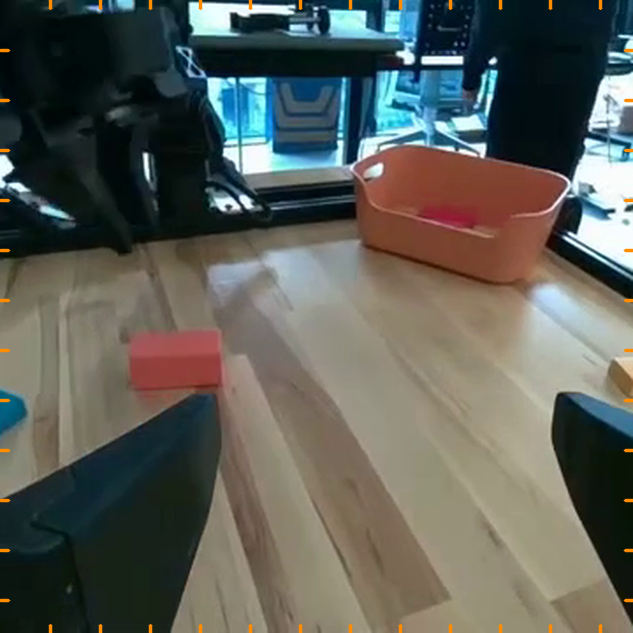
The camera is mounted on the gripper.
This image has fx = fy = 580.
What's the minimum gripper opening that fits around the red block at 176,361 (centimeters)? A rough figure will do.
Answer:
4
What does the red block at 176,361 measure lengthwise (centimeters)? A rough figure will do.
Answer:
6
